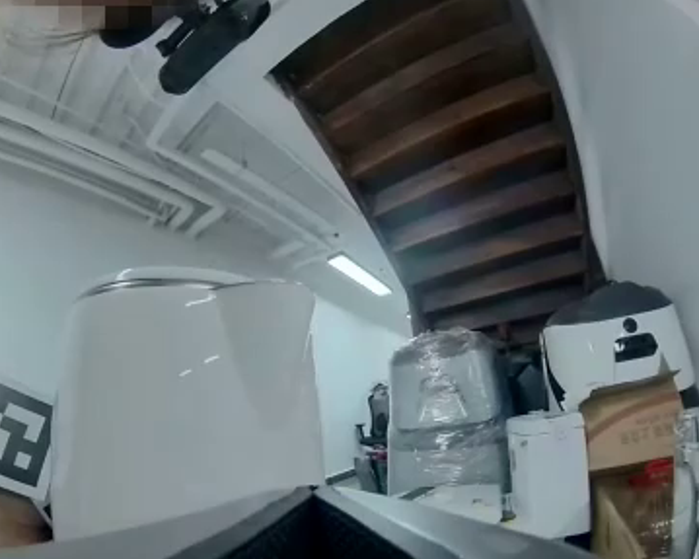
- Find the distance between the spot at pixel (310, 252) and the spot at pixel (254, 265). Answer in m. Number only.
= 0.6
- From the camera, how far is the spot at pixel (240, 254)? Answer in m. Number only.
= 2.7
- Tell me which of the spot at pixel (279, 260) and the spot at pixel (425, 386) sits nearer to the lens.
= spot at pixel (425, 386)
- How far away from the viewer does the spot at pixel (166, 172) sit? Answer in m. Number only.
= 1.8
- Depth reading at the spot at pixel (310, 252)? Answer in m. Number only.
= 3.0
- Which one is closer to the lens, the spot at pixel (444, 104) or the spot at pixel (254, 265), in this image?
= spot at pixel (444, 104)
- Could you tell me how far apart the spot at pixel (425, 386) and the spot at pixel (166, 172) really are? Answer in m. Number only.
= 2.0
- Next, the distance between the spot at pixel (279, 260) and the spot at pixel (444, 104). Answer in m. Number only.
= 2.1
